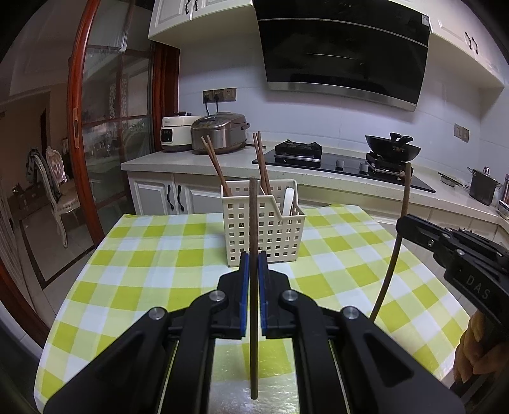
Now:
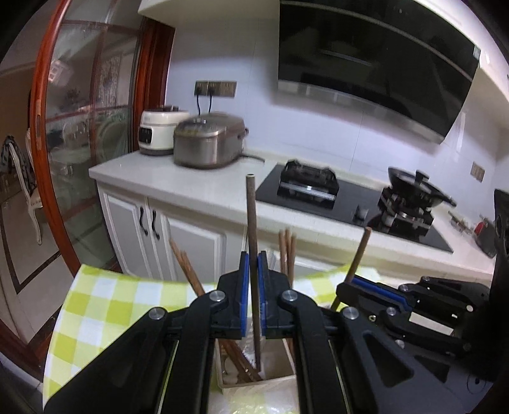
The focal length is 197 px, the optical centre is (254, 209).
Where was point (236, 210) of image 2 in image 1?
[242, 168]
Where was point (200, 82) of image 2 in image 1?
[206, 91]
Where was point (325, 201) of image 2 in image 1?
[313, 163]
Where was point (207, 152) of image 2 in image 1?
[218, 139]
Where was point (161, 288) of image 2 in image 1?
[188, 217]
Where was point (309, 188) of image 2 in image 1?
[300, 156]
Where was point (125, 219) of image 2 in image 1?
[153, 200]
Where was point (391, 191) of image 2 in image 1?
[373, 155]
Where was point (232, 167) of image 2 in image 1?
[239, 151]
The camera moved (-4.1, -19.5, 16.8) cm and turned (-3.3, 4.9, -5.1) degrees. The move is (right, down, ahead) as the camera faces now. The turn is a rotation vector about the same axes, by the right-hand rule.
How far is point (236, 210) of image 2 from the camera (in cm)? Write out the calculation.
Same point in image 1: (242, 168)
Lens distortion: small
Without the rotation = (242, 168) rotated by (3.3, -4.9, 5.1) degrees = (229, 154)
Parallax in y = 154 − 210 = -56 px
Pixels from centre = 154 − 209 = -55 px
Depth = (focal length × move down − pixels from centre × move ahead) ÷ parallax = (197 × (-19.5) − (-55) × 16.8) ÷ (-56) = (-3841.5 − (-924)) ÷ (-56) = -2917.5 ÷ (-56) = 52.1 cm
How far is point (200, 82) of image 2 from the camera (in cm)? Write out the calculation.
Same point in image 1: (206, 91)
Lens distortion: too large to triangulate
Depth by eye ≈ 93.2 cm
